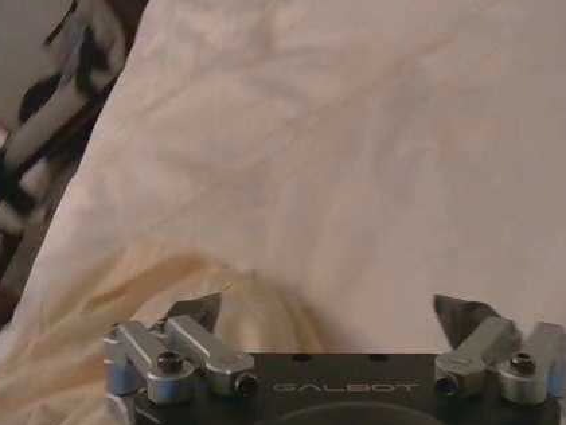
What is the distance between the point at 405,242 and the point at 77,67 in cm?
332.5

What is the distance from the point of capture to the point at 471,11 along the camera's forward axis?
407 millimetres

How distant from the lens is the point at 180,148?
0.646 metres

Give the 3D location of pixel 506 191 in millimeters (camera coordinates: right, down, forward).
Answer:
(124, -12, 288)

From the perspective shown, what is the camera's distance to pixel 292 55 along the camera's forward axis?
59.7 centimetres

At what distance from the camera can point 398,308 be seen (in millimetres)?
295

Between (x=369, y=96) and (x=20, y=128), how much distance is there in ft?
12.125

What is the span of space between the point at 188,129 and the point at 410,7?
1.007 ft

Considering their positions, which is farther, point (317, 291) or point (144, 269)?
point (144, 269)

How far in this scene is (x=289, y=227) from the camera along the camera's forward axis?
40.4cm

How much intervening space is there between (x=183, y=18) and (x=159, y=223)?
0.648 metres

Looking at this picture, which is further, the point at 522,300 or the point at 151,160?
the point at 151,160

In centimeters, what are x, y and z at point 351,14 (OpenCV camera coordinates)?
(7.3, -21.3, 55.2)

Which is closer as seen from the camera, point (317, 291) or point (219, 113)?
point (317, 291)

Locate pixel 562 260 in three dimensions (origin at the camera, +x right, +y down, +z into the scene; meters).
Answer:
(0.132, 0.023, 0.245)

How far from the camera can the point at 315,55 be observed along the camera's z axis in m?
0.563

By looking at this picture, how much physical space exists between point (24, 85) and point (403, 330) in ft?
14.650

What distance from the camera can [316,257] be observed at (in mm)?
365

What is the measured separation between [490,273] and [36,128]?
12.119 feet

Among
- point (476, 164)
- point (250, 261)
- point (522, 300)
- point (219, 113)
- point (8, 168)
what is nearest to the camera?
point (522, 300)

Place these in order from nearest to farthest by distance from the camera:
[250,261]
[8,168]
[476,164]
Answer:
1. [476,164]
2. [250,261]
3. [8,168]

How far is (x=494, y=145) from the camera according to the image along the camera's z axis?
1.024 ft

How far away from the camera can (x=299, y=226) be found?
397 mm
